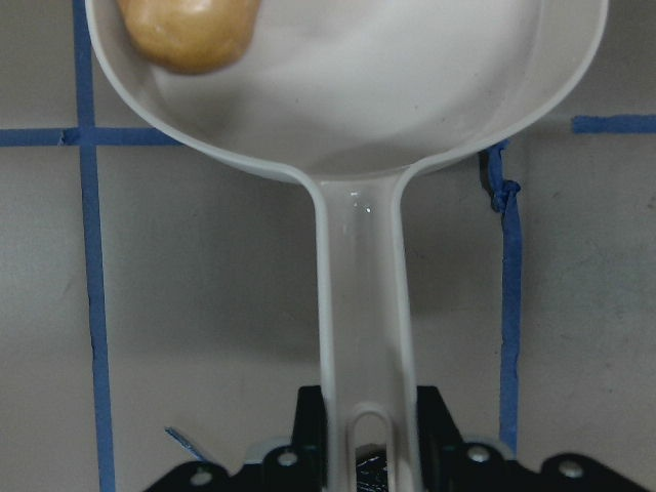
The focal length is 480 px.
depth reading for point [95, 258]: 0.277 m.
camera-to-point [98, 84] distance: 0.269 m.
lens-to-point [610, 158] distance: 0.255 m.
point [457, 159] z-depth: 0.175 m.
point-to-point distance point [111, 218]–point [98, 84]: 0.076 m.
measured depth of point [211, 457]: 0.283 m.
